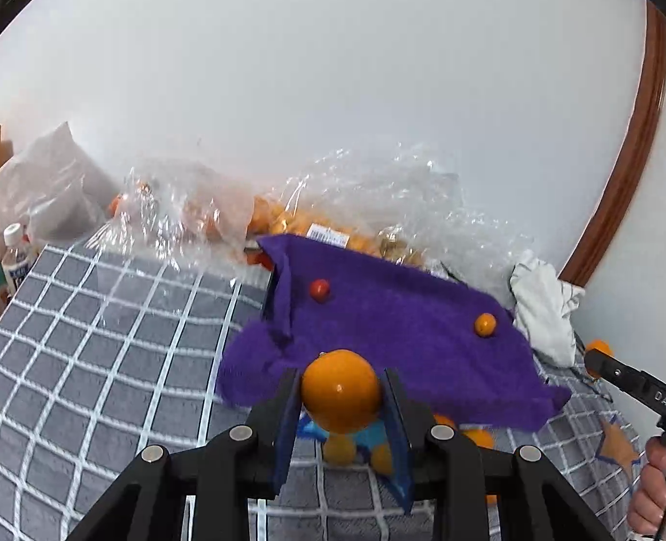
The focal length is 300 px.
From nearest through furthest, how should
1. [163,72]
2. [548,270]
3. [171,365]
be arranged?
1. [171,365]
2. [163,72]
3. [548,270]

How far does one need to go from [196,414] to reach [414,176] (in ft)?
1.481

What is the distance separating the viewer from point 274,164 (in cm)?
45.8

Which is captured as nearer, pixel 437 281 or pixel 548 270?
pixel 437 281

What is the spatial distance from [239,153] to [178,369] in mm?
362

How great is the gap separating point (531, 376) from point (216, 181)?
0.471m

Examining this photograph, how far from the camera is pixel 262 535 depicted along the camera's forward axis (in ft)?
0.399

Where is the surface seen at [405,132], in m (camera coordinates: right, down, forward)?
(0.117, -0.230, 0.448)

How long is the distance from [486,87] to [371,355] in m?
0.486

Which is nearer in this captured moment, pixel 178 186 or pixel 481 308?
pixel 178 186

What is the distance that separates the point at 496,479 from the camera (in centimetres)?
5.5

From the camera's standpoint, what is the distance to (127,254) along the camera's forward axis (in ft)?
0.877

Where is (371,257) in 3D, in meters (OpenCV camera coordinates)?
(0.050, -0.018, 0.387)

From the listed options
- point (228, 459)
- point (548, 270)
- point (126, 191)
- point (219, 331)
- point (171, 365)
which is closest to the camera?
point (228, 459)

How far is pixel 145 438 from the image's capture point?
0.148 meters

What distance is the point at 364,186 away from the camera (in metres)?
0.450

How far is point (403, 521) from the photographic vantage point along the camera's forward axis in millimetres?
149

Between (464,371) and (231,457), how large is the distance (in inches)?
12.05

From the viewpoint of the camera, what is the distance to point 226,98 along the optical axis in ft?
1.300

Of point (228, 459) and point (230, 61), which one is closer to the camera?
point (228, 459)

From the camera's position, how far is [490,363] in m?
0.331

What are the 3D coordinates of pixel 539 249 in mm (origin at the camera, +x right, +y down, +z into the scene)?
(484, -62, 582)

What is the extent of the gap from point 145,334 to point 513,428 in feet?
1.248
